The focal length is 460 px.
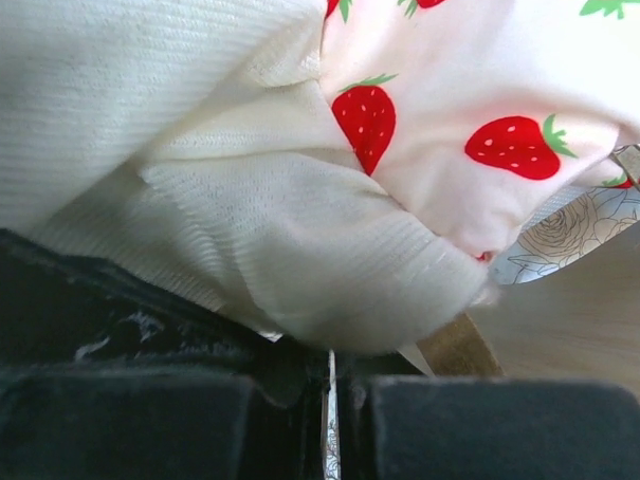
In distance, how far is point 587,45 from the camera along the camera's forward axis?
0.248ft

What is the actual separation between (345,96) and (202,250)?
0.04m

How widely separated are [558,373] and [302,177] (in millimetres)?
59

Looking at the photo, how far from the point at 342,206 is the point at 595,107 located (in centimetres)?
4.7

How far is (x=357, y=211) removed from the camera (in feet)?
0.25

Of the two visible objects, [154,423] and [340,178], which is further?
[340,178]

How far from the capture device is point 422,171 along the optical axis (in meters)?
0.08

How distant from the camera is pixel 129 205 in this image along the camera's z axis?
73mm

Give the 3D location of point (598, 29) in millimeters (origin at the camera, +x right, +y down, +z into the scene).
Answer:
(47, -36, 76)

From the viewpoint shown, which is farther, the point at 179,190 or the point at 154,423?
the point at 179,190

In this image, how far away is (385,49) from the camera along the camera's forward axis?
0.09 m

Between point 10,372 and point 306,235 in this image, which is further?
point 306,235

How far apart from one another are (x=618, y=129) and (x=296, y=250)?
6.2cm

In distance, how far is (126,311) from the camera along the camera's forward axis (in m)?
0.06

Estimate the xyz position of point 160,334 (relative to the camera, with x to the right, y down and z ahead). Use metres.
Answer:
(-0.024, 0.014, 0.068)

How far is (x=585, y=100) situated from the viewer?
0.08m

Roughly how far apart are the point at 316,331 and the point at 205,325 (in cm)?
1.9

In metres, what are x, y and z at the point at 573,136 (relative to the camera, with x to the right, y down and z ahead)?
(0.045, -0.018, 0.080)

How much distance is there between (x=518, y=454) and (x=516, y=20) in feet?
0.23

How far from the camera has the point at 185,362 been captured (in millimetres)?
72

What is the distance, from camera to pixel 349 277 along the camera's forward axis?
0.07 metres
